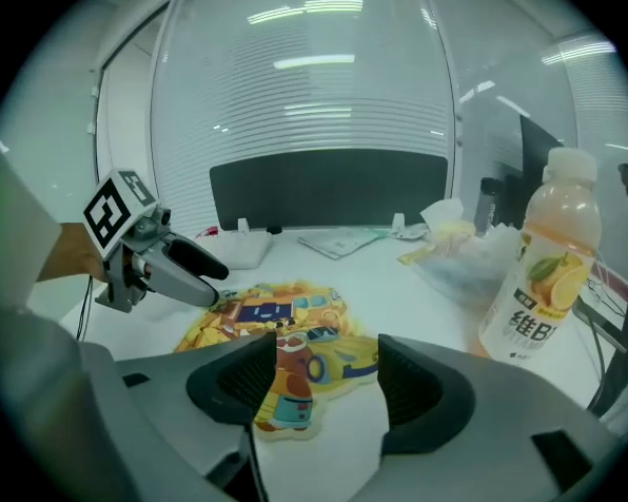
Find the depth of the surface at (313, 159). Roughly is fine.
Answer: approx. 45 cm
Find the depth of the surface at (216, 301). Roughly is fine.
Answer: approx. 16 cm
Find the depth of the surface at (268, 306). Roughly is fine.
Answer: approx. 21 cm
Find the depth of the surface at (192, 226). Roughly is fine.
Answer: approx. 62 cm
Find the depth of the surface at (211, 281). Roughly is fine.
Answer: approx. 28 cm
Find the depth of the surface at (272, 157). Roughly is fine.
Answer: approx. 46 cm
